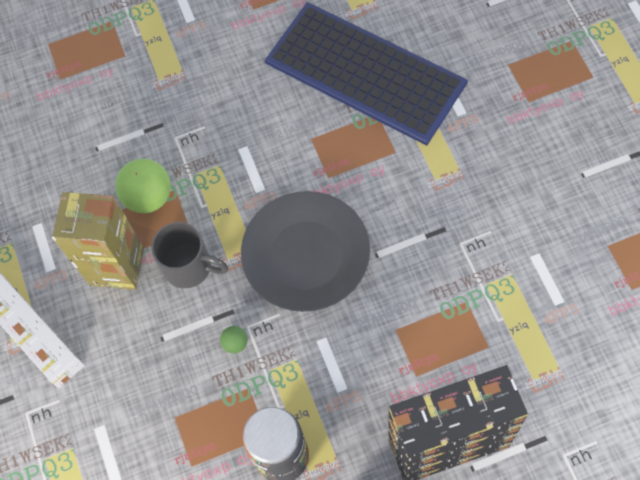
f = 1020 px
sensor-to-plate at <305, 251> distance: 1.53m.
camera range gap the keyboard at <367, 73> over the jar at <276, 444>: 0.35m.
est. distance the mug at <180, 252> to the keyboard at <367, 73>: 0.41m.
